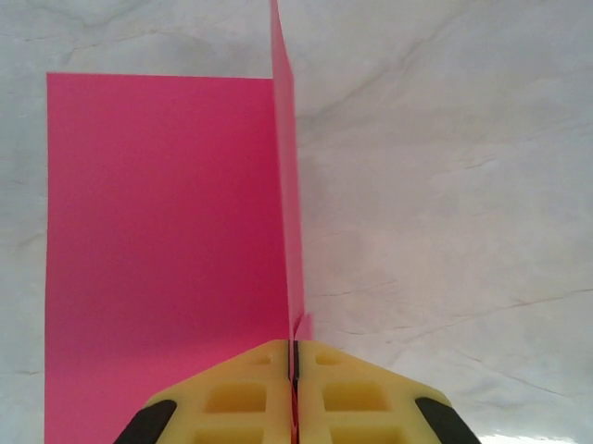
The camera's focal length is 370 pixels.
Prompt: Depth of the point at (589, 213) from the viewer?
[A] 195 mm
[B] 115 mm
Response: A

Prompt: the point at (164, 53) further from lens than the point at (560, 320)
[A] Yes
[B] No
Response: A

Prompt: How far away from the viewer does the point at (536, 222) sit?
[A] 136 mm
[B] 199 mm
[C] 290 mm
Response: B

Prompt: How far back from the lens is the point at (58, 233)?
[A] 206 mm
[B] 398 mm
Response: A

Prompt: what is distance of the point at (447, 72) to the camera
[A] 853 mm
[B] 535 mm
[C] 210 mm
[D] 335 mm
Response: C

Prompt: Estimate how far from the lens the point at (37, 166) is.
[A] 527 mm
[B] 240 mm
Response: B

